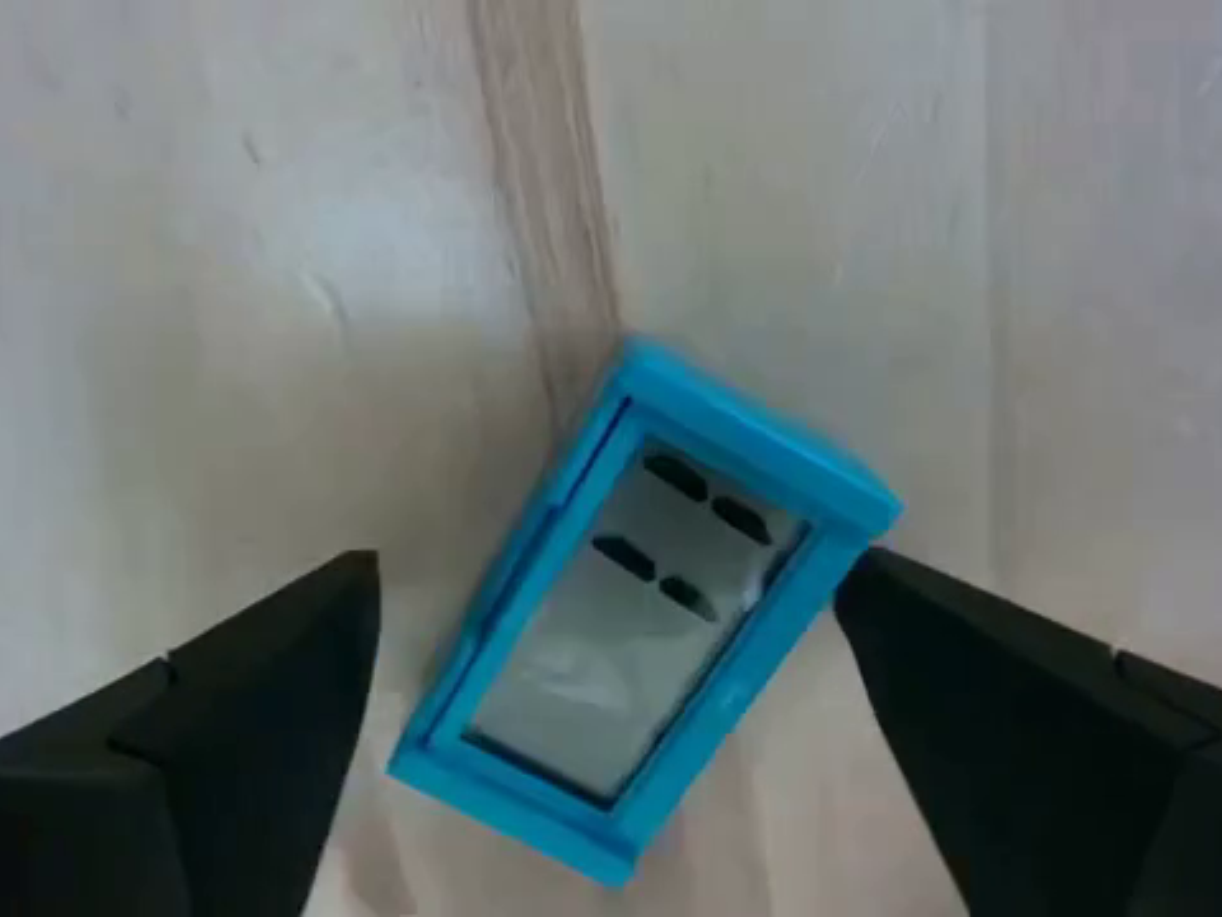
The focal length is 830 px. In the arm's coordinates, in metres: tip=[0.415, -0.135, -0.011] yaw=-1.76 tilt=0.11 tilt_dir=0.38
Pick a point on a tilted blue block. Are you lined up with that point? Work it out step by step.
Tilted blue block: pixel (635, 615)
Going straight down, the gripper lands at: (642, 597)
Offset right in the image ≈ -0.001 m
Offset up in the image ≈ 0.004 m
Image right, in the arm's axes = (cos(yaw), sin(yaw)) = (cos(-1.76), sin(-1.76)) = (-0.188, -0.982)
Image up, in the arm's axes = (-sin(yaw), cos(yaw)) = (0.982, -0.188)
Move = offset right * image right + offset up * image up = -0.001 * (-0.188, -0.982) + 0.004 * (0.982, -0.188) = (0.004, 0.000) m
Goal = tip + move = (0.415, -0.135) + (0.004, 0.000) = (0.419, -0.135) m
Length of the move = sqrt(0.004^2 + 0.000^2) = 0.004 m
Lined up (within 0.02 m)? 0.004 < 0.02, so yes
